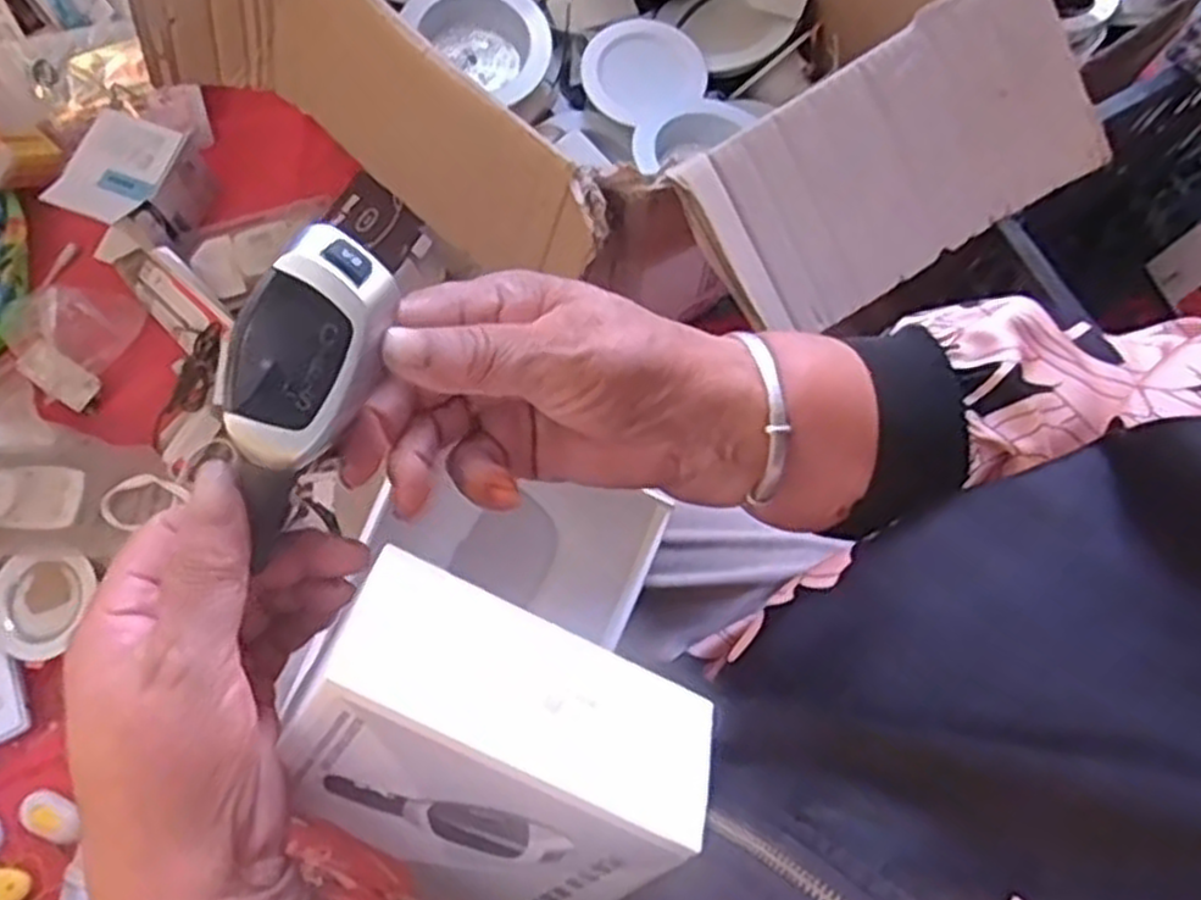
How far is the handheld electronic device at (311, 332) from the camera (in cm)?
27.0
